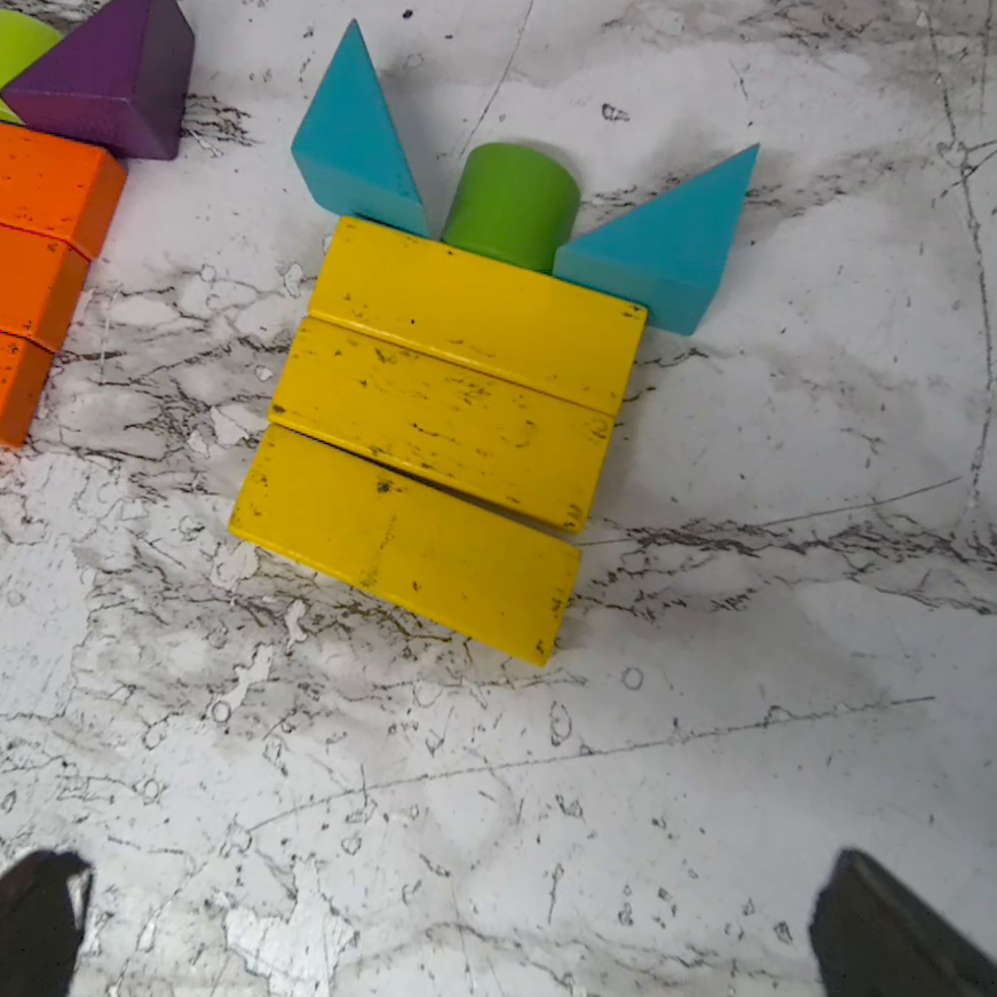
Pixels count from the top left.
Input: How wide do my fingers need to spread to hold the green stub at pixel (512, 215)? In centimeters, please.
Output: 3.4
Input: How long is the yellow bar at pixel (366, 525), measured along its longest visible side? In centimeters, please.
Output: 9.0
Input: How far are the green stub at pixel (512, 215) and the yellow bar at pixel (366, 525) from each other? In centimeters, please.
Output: 9.0
